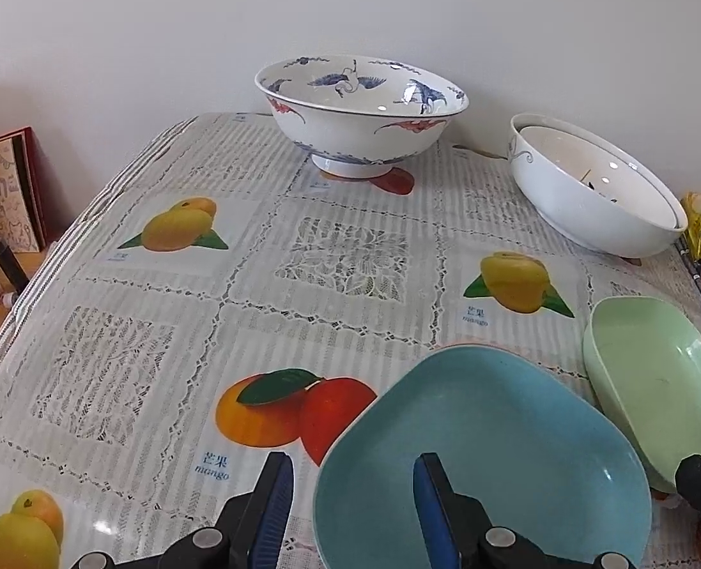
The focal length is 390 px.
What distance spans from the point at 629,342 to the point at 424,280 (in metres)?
0.164

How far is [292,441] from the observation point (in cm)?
17.2

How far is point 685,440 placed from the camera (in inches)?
7.25

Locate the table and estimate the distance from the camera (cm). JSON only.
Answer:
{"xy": [168, 336], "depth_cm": 20.6}

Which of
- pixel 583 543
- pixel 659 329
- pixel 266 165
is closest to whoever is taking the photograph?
pixel 583 543

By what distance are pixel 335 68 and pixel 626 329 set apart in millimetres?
359

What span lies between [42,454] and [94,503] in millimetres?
46

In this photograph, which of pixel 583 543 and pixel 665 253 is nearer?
pixel 583 543

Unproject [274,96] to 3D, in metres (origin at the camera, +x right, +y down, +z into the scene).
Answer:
(-0.054, -0.140, 0.263)

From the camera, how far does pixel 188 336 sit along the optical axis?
0.679 feet

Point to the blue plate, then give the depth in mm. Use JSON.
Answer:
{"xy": [487, 483], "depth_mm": 156}

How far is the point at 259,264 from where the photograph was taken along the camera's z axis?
0.821 ft

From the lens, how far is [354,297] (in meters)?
0.236

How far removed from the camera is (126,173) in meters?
0.333

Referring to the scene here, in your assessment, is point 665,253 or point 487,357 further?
point 665,253

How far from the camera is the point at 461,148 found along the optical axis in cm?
41.3

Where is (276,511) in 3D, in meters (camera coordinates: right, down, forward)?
(-0.019, 0.057, 0.086)

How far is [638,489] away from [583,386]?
0.084m

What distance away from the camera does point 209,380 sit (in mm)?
190
